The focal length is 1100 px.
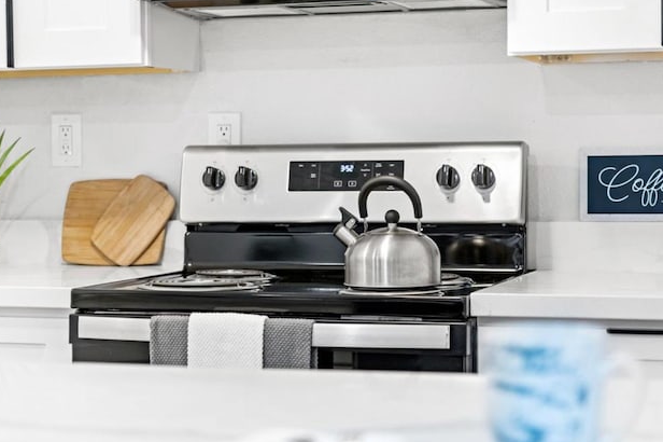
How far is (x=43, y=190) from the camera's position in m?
3.06

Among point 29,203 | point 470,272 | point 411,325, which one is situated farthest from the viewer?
point 29,203

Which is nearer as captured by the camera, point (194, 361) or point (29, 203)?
point (194, 361)

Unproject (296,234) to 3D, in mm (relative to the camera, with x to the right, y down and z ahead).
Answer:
(-85, 33, 2666)

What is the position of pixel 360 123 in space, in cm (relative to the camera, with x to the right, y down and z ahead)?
(7, -25, 283)

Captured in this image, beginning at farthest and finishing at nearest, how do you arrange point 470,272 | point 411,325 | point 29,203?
point 29,203
point 470,272
point 411,325

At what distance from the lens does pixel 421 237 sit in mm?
2243

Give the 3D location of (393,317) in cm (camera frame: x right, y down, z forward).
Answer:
(12, 18, 207)

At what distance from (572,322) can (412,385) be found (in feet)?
3.26

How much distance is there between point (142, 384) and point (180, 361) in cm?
96

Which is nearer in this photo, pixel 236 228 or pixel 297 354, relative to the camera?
pixel 297 354

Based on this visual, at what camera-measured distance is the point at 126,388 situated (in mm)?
1152

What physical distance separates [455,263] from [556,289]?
1.43 feet

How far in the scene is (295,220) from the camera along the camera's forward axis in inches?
105

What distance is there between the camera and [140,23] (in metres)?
2.58

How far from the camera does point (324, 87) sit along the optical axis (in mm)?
2859

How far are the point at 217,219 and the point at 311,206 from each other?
24 centimetres

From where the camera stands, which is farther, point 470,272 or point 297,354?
point 470,272

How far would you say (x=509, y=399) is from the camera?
0.71 metres

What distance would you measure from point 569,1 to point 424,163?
51 cm

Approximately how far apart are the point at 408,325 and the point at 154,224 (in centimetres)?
105

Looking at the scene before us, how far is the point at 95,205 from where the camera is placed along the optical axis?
294 centimetres

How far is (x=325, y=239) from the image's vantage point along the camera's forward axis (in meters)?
2.64
